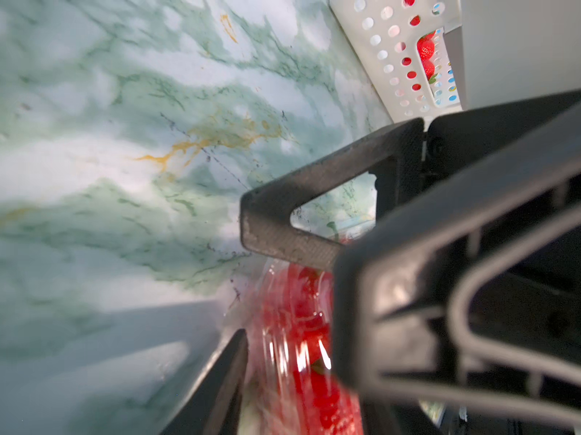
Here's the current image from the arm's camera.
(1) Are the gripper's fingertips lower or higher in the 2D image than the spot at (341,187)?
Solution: lower
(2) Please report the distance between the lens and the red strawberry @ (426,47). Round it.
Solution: 0.21 m
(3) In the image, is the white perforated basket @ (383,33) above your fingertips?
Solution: yes
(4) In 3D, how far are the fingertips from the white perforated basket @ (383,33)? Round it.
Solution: 0.22 m
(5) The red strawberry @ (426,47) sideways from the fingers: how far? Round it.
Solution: 0.11 m to the right
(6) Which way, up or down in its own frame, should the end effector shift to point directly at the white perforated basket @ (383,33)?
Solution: up
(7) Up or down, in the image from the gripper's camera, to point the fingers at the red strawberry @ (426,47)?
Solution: up
